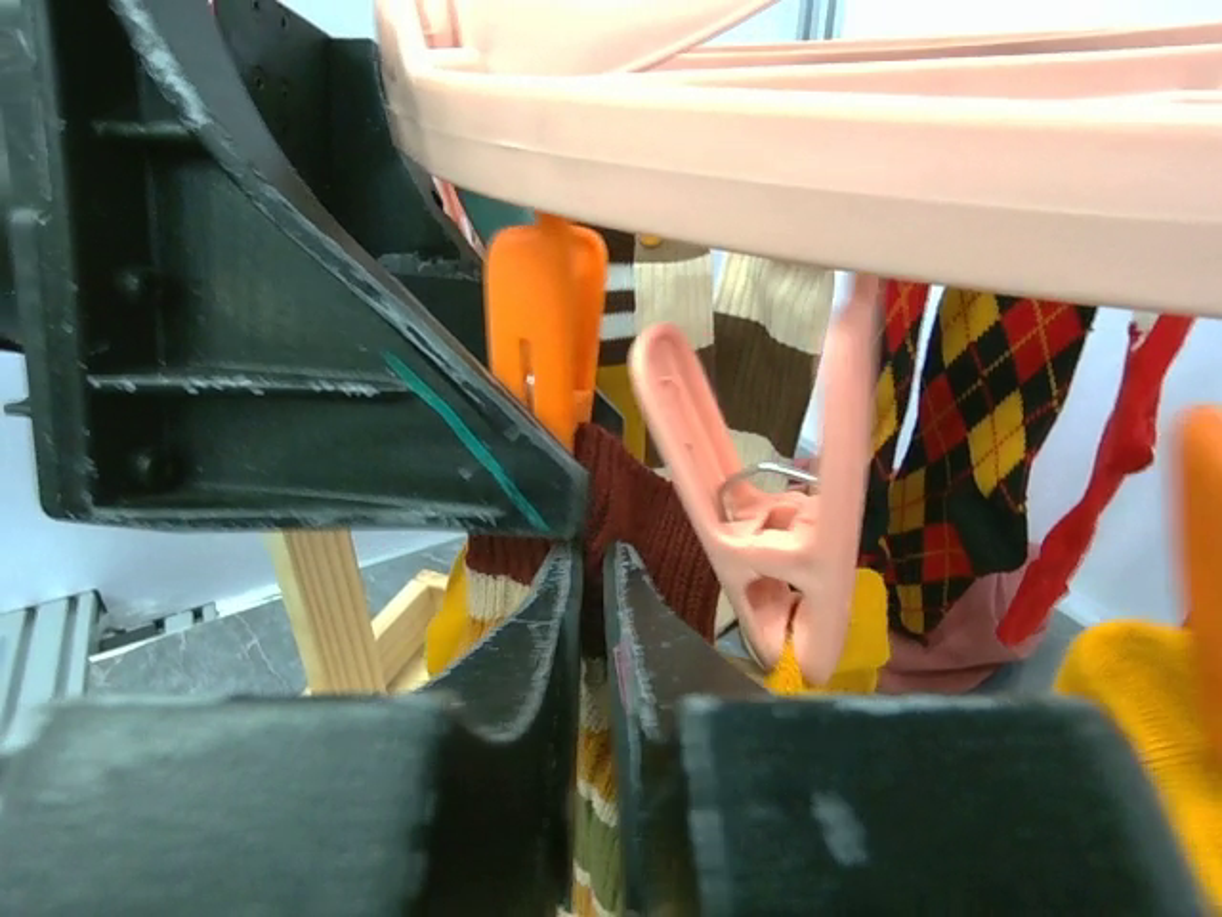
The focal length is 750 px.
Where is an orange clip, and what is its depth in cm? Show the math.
Position in the image: (545, 268)
Edge pixels: (485, 324), (598, 335)
Size in the image = sqrt((598 - 485)^2 + (335 - 324)^2) = 114 px
True size: about 2.0 cm
Depth = focal length * true size / size in the image = 750 * 2.0 / 114 = 13.2 cm
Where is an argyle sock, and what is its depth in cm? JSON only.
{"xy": [1003, 354], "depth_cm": 36.4}
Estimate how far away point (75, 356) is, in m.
0.11
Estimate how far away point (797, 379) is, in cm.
38.1
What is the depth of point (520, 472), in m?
0.12
